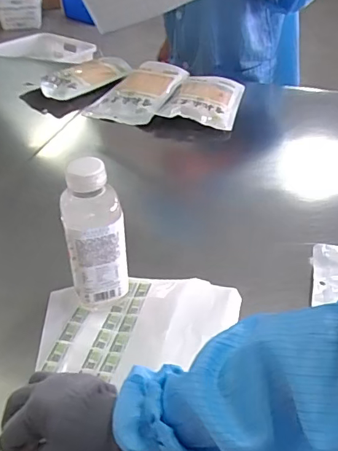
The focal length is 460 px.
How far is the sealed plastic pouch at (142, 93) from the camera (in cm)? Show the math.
Edges: (82, 114), (188, 72)
Actual size ≈ 26.0 cm
Size in pixels = √((188 - 82)² + (114 - 72)²) = 114 px
Depth = focal length · actual size / size in pixels = 460 · 26.0 / 114 = 104.9 cm
